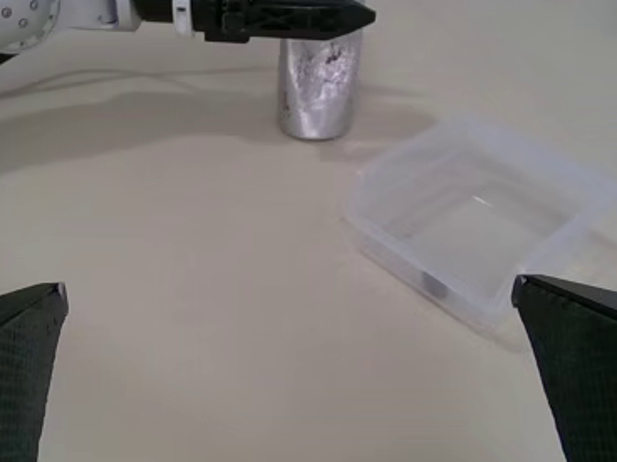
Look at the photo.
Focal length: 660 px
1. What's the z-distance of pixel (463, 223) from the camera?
Close to 40.4 cm.
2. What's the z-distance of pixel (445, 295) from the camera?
Close to 35.9 cm.
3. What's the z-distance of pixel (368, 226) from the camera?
Close to 38.2 cm.
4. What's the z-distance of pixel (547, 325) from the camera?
Close to 9.9 cm.
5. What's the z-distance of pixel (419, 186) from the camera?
Close to 42.6 cm.
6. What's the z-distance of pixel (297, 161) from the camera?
Close to 45.7 cm.
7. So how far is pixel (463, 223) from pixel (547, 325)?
About 31.1 cm, straight-line.
